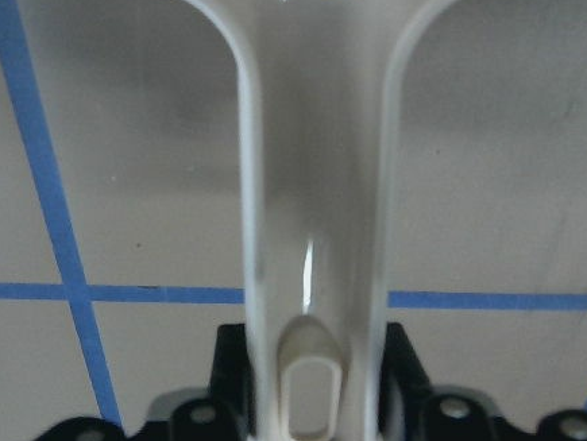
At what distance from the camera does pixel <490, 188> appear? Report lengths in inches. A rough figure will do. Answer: About 9 in.
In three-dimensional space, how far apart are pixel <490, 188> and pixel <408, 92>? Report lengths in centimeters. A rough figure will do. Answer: About 5 cm.
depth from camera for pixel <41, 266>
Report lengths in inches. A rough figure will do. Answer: About 10 in.
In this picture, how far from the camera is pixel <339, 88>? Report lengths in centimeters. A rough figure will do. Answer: About 17 cm.
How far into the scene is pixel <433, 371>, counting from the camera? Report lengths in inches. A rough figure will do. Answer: About 12 in.
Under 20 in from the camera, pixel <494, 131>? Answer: Yes.
